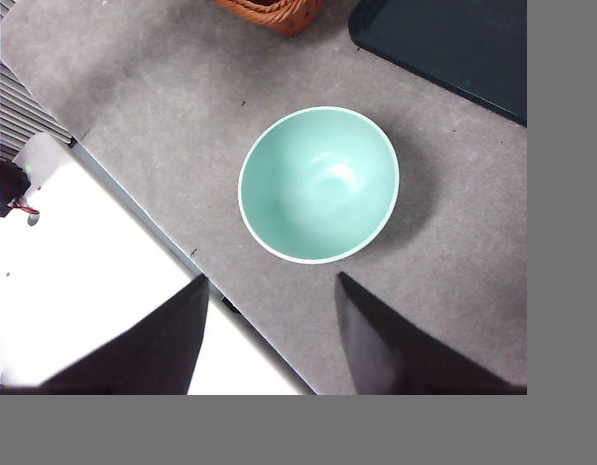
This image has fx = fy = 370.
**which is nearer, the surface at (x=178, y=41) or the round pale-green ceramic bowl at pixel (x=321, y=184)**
round pale-green ceramic bowl at pixel (x=321, y=184)

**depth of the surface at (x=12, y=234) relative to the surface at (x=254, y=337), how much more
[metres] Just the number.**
0.13

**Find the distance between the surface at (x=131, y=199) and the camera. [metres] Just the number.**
0.40

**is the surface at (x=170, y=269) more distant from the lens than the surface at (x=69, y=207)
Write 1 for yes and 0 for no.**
0

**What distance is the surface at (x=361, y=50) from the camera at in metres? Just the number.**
0.35

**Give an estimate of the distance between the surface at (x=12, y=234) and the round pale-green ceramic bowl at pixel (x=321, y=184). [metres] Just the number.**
0.38

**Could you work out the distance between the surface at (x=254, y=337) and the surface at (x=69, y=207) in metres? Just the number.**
0.26

